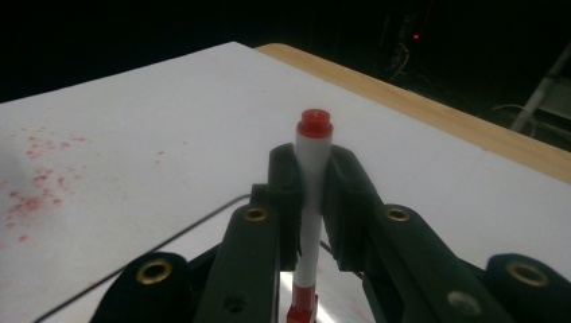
[INFO] camera distance difference the spot at (467, 27) vs the spot at (162, 121): 1.126 m
[INFO] marker position in the image: (313, 202)
